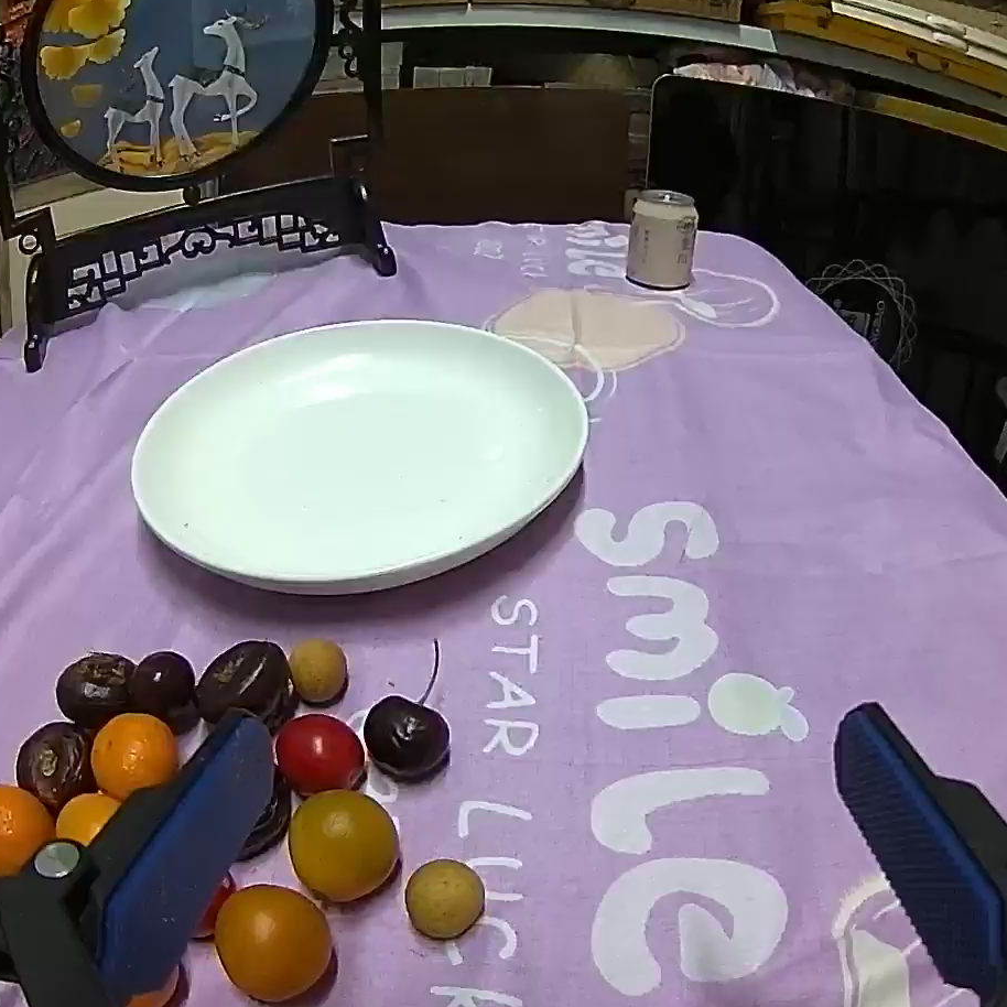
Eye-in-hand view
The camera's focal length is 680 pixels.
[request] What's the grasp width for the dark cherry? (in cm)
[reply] 3.3cm
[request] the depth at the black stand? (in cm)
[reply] 43.2cm
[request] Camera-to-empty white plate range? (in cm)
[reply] 32.5cm
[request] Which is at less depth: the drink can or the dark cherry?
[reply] the dark cherry
